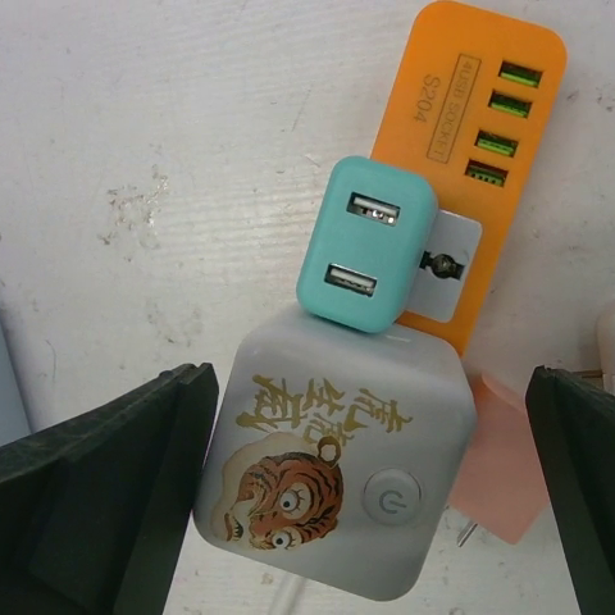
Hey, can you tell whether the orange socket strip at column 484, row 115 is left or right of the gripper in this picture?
Right.

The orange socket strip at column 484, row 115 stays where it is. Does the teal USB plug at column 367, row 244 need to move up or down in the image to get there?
Up.

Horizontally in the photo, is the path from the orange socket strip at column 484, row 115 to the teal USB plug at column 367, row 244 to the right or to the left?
Left.

